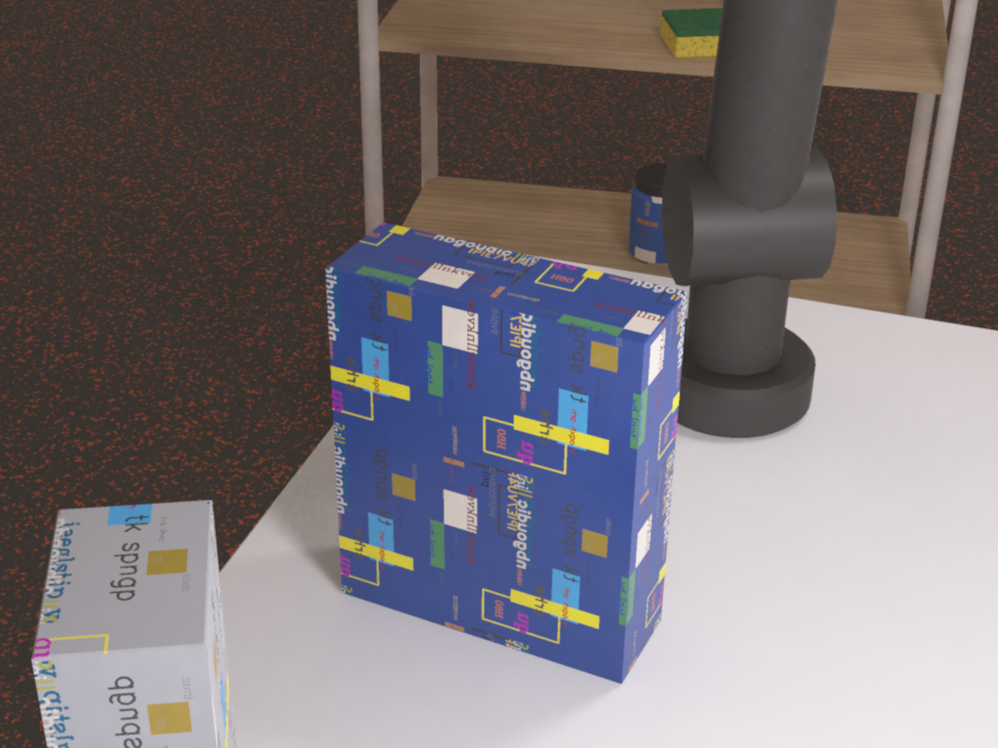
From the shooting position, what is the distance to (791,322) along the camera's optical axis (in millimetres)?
1133

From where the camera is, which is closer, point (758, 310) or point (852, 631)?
point (852, 631)

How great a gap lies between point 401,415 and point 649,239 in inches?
43.88

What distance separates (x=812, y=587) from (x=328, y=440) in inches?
12.13

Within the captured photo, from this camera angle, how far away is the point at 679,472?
3.199ft

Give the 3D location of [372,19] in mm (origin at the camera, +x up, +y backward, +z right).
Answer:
(372, -1704, -133)

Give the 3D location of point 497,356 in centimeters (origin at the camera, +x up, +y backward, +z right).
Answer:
(0.8, -75.1, -0.1)

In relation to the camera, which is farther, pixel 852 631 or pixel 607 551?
pixel 852 631

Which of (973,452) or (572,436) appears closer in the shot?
(572,436)

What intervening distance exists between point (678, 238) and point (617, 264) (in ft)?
3.016

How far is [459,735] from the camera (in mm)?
783

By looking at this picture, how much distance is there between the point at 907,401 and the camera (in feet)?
3.435

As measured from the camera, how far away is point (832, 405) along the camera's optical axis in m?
1.042

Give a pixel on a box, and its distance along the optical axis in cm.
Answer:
(505,443), 77.3 cm

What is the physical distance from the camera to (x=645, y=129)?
299.2cm

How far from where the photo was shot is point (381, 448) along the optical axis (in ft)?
2.659

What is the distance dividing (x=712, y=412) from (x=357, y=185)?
72.49 inches

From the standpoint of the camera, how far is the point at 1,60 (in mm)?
3259
